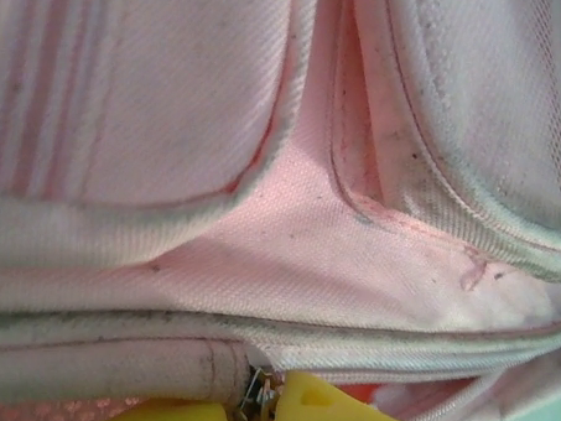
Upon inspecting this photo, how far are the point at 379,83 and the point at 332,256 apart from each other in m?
0.035

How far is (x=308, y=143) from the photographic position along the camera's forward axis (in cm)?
9.7

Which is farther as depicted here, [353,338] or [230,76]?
[353,338]

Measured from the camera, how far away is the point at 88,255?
7.0 cm

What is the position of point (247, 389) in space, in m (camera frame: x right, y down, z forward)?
(-0.006, 0.031, 0.083)

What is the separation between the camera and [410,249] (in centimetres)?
11.2

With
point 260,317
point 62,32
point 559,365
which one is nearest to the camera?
point 62,32

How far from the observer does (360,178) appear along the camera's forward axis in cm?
10.4

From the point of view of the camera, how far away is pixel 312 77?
9.6cm

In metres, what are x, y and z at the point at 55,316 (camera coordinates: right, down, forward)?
(-0.035, 0.017, 0.074)

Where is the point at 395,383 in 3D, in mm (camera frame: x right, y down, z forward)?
(29, 44, 123)

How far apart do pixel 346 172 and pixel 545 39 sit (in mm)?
73

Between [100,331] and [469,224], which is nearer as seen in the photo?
[100,331]

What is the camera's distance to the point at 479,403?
0.146m

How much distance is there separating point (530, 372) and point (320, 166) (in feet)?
0.355

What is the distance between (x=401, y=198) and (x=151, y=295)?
55 mm

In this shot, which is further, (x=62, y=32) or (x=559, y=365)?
(x=559, y=365)

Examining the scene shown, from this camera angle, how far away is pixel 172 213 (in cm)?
7.5

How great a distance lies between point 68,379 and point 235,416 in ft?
0.090

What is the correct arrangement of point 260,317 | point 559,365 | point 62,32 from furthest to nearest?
1. point 559,365
2. point 260,317
3. point 62,32

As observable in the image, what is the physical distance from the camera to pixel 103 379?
0.242 ft

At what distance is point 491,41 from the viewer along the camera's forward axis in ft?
0.379
